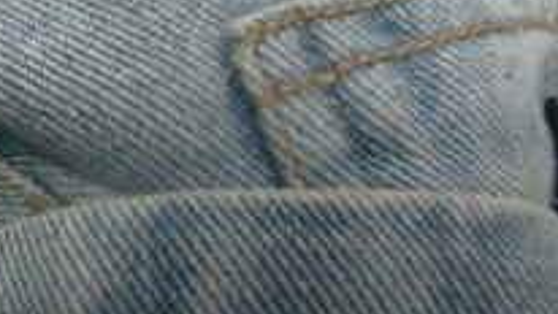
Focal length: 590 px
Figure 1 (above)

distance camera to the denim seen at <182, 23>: 2.6 inches.
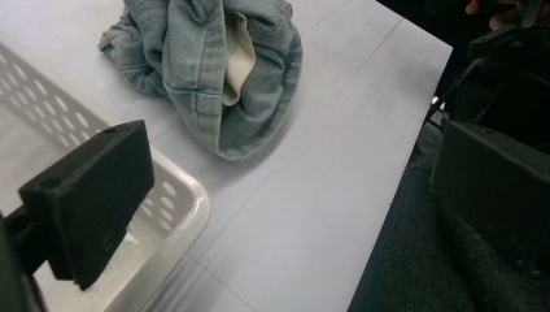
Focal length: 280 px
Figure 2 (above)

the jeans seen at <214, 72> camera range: 7.6 inches.
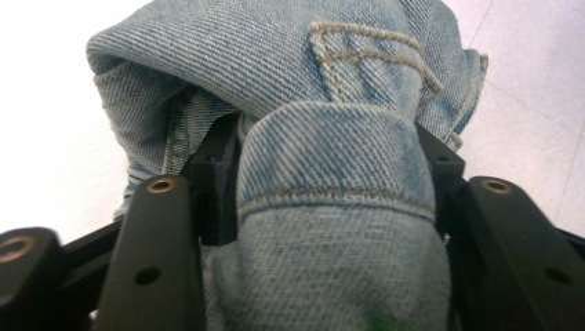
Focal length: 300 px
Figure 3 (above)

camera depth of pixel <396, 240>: 2.5 inches.
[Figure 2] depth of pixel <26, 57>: 5.5 inches.
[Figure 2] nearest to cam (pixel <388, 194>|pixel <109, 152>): Pixel <109, 152>.
